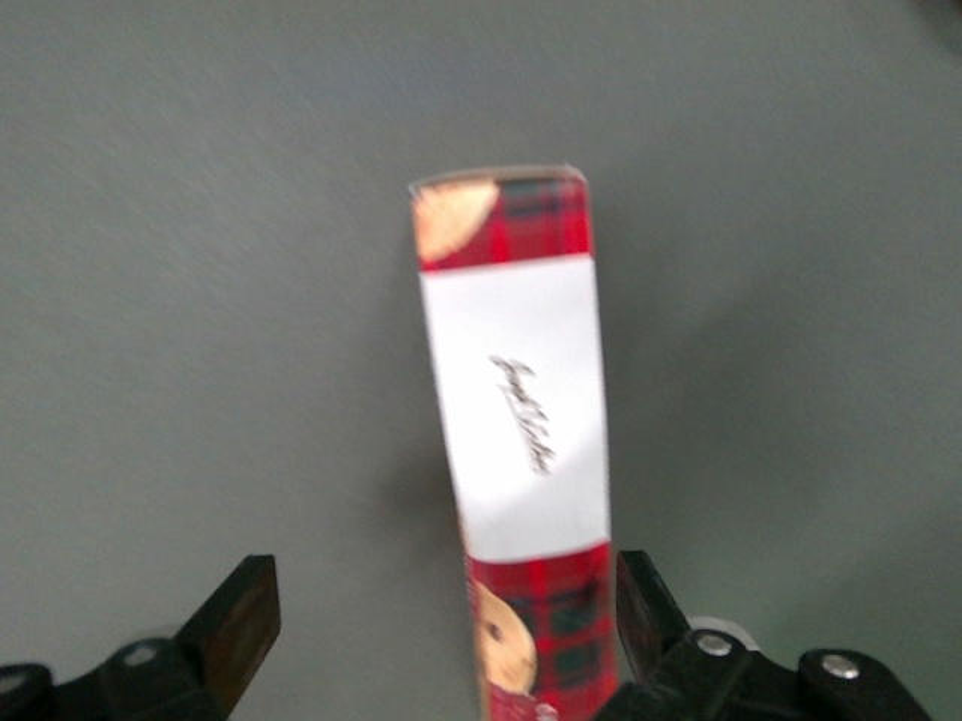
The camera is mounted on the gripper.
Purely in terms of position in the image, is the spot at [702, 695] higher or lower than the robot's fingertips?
In the image, the spot at [702, 695] appears lower than the robot's fingertips.
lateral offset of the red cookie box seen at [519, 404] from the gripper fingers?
From here, 0.8 inches right.
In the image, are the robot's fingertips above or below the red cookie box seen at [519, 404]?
The robot's fingertips appear below the red cookie box seen at [519, 404] in the image.
